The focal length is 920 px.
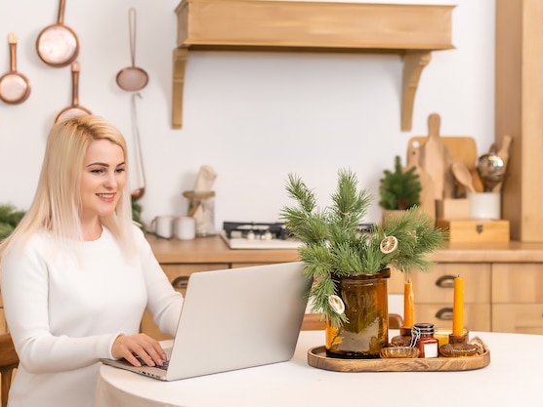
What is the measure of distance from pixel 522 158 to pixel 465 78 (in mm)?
472

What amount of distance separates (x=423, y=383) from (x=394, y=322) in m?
0.64

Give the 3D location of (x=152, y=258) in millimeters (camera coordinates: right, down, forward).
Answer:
(-293, 135, 2274)

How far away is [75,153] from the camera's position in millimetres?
2048

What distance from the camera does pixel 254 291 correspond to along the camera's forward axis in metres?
1.72

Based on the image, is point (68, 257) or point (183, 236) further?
point (183, 236)

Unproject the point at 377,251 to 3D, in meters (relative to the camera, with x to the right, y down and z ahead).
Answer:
(0.21, 0.09, 1.80)

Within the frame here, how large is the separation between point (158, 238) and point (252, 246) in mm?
513

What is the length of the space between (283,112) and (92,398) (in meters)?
1.99

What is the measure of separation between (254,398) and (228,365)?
19 cm

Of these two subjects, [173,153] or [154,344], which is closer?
[154,344]

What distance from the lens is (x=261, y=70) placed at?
12.3 ft

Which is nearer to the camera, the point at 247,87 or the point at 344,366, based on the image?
the point at 344,366

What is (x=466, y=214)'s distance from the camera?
3.70 meters

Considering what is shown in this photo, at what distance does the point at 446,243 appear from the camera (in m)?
3.48

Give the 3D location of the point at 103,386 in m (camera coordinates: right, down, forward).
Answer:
(-0.31, 0.33, 1.68)

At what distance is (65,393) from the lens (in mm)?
2005

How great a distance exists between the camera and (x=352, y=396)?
1.58m

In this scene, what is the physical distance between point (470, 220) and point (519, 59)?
657mm

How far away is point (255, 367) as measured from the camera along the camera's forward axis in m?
1.80

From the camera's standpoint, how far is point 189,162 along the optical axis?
3.74 metres
